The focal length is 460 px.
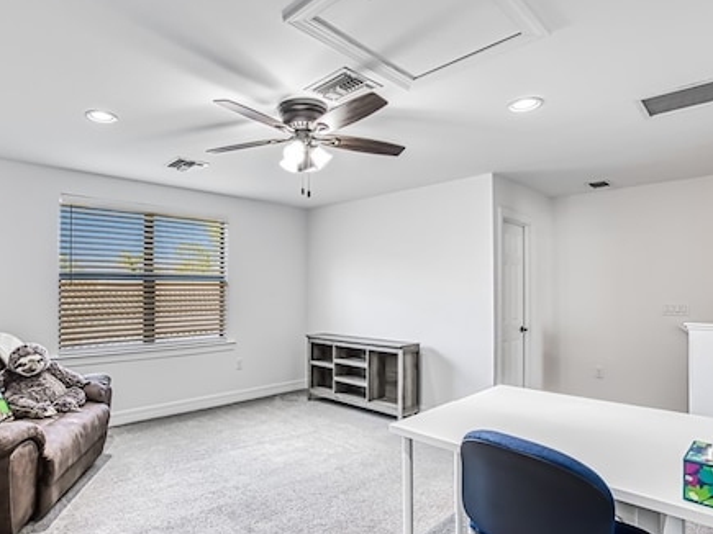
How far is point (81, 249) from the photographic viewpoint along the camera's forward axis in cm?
398

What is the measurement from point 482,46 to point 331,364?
3.95 meters

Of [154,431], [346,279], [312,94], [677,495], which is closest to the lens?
[677,495]

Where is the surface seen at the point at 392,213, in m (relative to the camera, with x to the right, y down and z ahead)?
(0.36, -0.58, 5.25)

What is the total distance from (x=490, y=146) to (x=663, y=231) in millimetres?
2441

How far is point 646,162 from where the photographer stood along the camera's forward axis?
4.18 m

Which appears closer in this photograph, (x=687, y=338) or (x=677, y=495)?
(x=677, y=495)

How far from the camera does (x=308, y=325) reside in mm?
6077

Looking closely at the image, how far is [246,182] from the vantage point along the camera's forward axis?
450 cm

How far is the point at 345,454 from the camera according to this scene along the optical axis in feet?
12.0

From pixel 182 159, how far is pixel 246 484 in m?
2.50

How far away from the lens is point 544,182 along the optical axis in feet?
16.0

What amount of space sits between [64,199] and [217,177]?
137 centimetres

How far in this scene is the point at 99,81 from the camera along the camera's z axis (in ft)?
7.13

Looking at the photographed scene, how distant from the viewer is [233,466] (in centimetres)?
331

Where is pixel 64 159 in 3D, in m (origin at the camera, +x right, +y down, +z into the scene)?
(-2.39, -0.88, 3.51)

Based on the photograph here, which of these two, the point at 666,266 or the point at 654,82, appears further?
the point at 666,266

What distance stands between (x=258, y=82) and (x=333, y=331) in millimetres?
3917

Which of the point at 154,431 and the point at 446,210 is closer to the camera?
the point at 154,431

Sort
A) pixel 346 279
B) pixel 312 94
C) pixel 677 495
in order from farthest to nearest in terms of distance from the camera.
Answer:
pixel 346 279 → pixel 312 94 → pixel 677 495

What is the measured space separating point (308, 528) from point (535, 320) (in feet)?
11.9

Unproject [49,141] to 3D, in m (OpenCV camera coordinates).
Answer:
(-2.20, -0.90, 3.06)

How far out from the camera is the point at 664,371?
4906 millimetres
